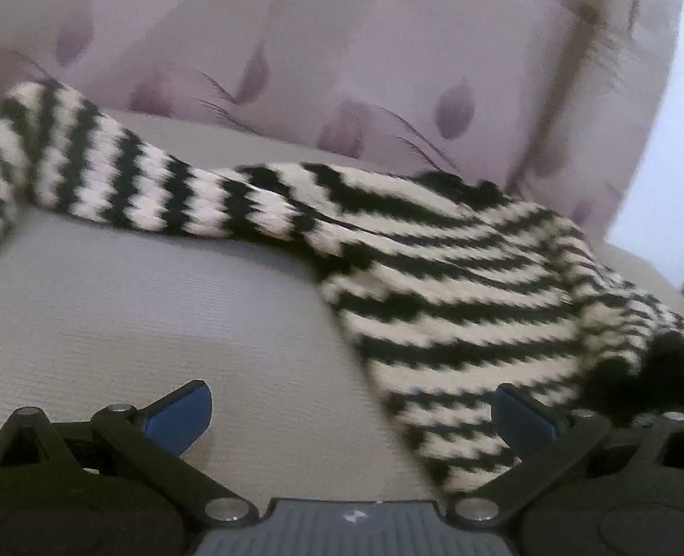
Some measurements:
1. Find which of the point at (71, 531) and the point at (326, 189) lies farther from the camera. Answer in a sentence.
It would be the point at (326, 189).
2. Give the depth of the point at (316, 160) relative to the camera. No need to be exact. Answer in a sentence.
The point at (316, 160) sits about 485 millimeters away.
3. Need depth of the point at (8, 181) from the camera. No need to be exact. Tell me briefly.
198 millimeters or so.
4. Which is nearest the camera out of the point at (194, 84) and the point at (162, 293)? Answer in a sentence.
The point at (162, 293) sits closer.
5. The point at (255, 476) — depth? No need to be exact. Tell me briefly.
About 141 millimeters.
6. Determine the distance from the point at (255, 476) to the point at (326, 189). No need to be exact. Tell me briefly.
Around 226 millimeters.
